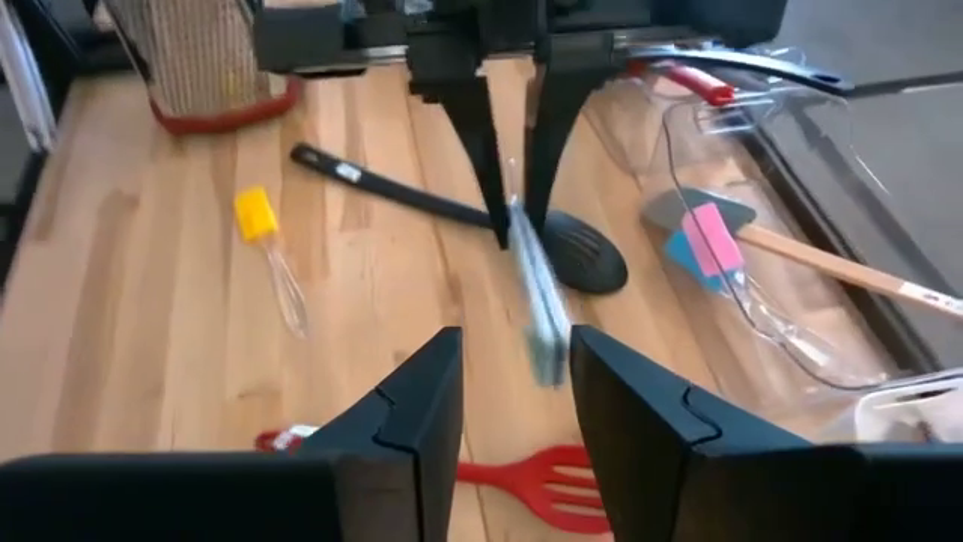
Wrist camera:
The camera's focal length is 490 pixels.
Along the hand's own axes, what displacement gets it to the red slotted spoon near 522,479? 0.7 inches right, 7.8 inches down, 6.5 inches forward
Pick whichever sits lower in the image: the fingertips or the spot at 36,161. the fingertips
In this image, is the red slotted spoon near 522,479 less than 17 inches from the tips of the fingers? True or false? true
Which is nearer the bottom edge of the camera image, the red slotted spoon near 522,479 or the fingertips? the red slotted spoon near 522,479
